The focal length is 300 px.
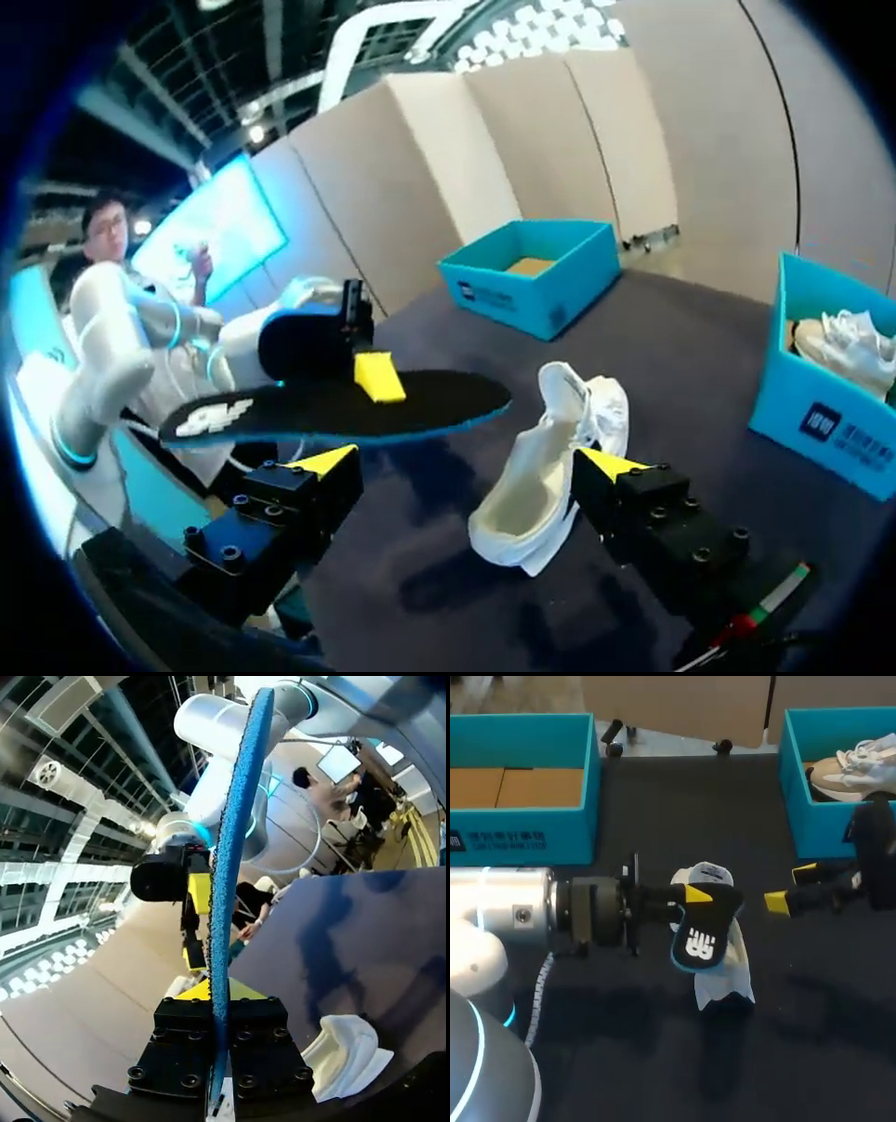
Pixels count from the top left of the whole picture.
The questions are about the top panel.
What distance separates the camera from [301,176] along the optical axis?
1.444 metres

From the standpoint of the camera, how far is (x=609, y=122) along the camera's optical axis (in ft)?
5.088

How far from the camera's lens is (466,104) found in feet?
5.253

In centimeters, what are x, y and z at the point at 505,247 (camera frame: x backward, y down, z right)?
(-87.6, -30.2, 12.0)

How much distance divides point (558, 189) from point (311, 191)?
1772mm

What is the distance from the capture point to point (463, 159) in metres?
1.660

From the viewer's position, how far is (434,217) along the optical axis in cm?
168.5

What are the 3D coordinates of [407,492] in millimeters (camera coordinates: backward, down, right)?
(-414, 230, -93)

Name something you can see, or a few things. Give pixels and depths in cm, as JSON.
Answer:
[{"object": "shoe", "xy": [548, 469], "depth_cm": 31.0}, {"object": "insole", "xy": [336, 408], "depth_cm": 15.8}]

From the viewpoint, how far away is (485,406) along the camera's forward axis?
0.188 meters

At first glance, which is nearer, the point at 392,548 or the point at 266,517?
the point at 266,517

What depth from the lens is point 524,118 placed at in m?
1.659

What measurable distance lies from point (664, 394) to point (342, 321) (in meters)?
0.439

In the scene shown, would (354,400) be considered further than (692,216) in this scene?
No

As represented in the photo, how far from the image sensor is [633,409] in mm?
379

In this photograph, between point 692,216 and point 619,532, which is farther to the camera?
point 692,216

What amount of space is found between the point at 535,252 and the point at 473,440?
0.627 meters

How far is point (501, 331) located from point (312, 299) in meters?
0.446
